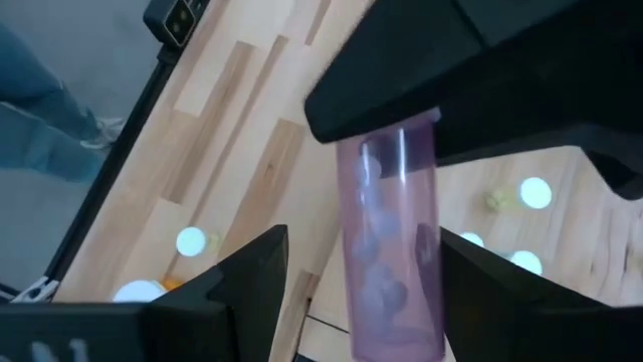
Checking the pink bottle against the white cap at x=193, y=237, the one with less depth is the pink bottle.
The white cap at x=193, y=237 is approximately 0.03 metres in width.
